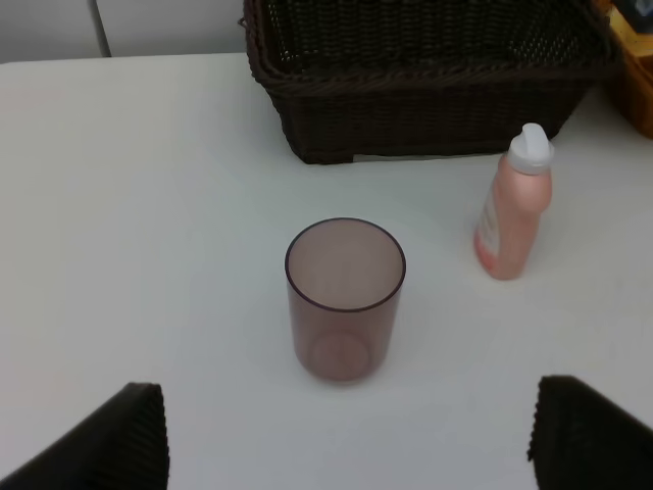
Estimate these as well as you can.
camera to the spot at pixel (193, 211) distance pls It's roughly 51.1 centimetres from the lens.
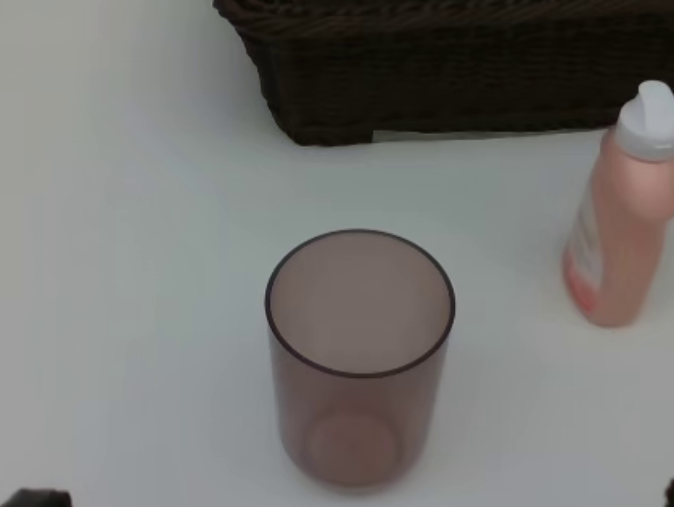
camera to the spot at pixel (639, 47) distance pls It's roughly 51.1 centimetres from the lens.
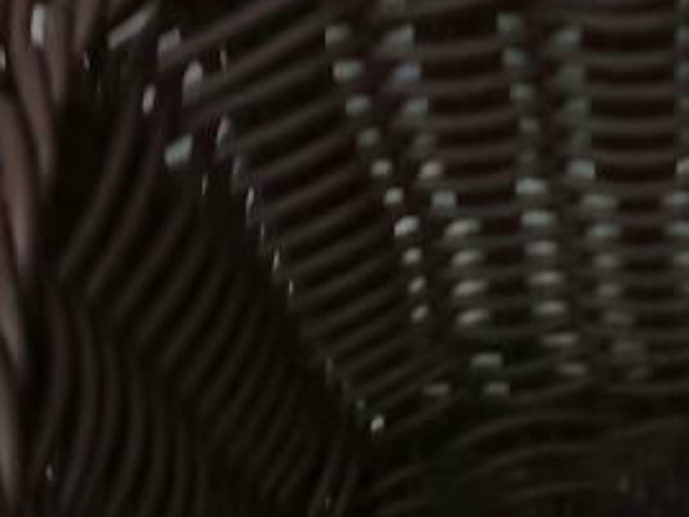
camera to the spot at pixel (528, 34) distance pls It's roughly 19.7 centimetres from the lens.
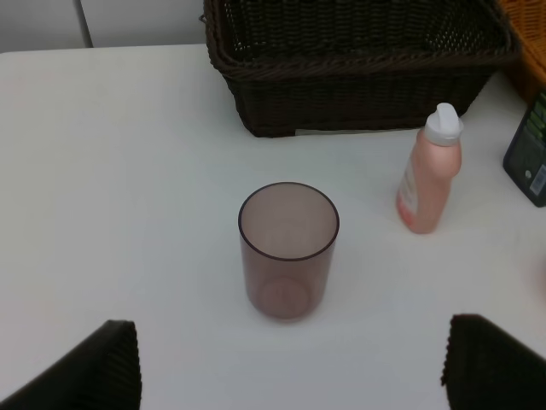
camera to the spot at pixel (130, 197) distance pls It's roughly 49.2 centimetres from the lens.
